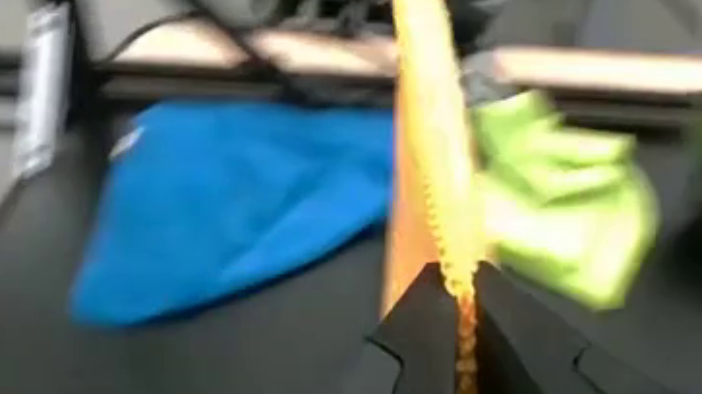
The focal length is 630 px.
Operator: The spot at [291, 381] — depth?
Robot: 0.416 meters
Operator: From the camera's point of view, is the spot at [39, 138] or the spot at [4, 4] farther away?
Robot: The spot at [4, 4]
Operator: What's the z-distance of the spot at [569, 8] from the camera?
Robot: 2.802 meters
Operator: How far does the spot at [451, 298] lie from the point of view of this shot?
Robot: 0.089 meters
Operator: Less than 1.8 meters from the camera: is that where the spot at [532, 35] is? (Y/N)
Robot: N
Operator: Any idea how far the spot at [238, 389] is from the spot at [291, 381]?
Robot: 0.033 meters
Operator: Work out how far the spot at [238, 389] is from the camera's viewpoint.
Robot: 0.412 meters
